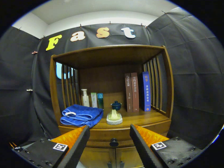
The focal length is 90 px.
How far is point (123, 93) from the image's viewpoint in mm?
647

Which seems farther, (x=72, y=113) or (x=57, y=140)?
(x=72, y=113)

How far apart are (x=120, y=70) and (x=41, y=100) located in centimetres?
119.3

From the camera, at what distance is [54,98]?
12.76 inches

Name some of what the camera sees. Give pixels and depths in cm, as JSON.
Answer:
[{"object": "countertop", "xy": [142, 120], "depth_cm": 34.8}, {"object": "wooden cabinet", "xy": [160, 124], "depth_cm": 28.8}, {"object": "round dark knob", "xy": [113, 142], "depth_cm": 27.2}, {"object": "white stand", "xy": [114, 121], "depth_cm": 33.1}, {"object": "folded blue towel", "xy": [81, 115], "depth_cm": 34.3}]

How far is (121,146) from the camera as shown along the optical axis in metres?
0.279

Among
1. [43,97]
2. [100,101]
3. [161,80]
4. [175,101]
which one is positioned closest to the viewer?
[161,80]

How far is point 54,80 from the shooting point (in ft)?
1.102

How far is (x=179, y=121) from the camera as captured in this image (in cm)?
60.3

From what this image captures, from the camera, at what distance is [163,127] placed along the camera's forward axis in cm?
28.6

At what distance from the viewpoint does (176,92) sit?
72.2 cm

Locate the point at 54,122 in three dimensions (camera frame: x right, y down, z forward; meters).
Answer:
(-0.832, 0.623, 0.924)

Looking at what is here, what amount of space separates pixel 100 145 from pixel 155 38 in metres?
1.452

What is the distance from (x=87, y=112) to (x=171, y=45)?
3.695ft

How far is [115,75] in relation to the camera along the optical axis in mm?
655

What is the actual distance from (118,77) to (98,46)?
2.249 feet

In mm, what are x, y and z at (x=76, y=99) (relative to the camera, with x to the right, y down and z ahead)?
(-249, 121, 569)

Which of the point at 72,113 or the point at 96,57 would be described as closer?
the point at 72,113
